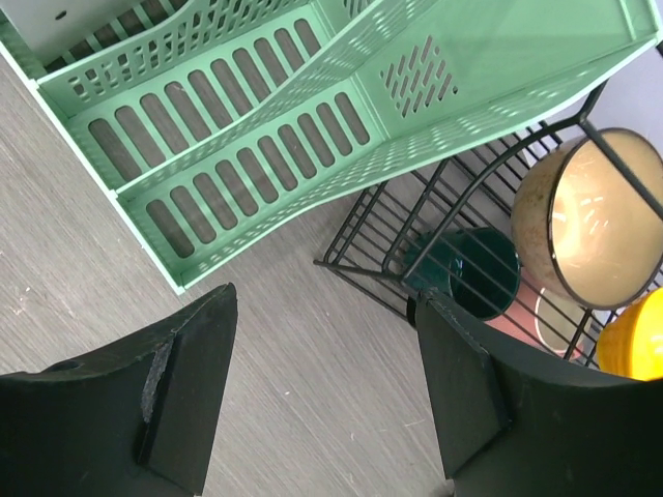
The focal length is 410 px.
Prompt: What's the depth to point x=222, y=355?
(A) 129 millimeters
(B) 76 millimeters
(C) 44 millimeters
Response: A

Prompt: camera to point x=23, y=50 distance pls
(A) 130 millimeters
(B) 65 millimeters
(C) 262 millimeters
Response: C

Prompt: I'm trying to figure out if point x=536, y=235 or point x=123, y=391 is closer to the camera. Which?
(A) point x=123, y=391
(B) point x=536, y=235
Response: A

Prompt: From the camera, how far is point x=1, y=249?
(A) 321 millimeters
(B) 507 millimeters
Response: A

Prompt: Based on this photo, what's the distance between point x=37, y=337 and point x=222, y=355?
(A) 295 millimeters
(B) 1010 millimeters
(C) 1868 millimeters
(D) 546 millimeters
Response: A

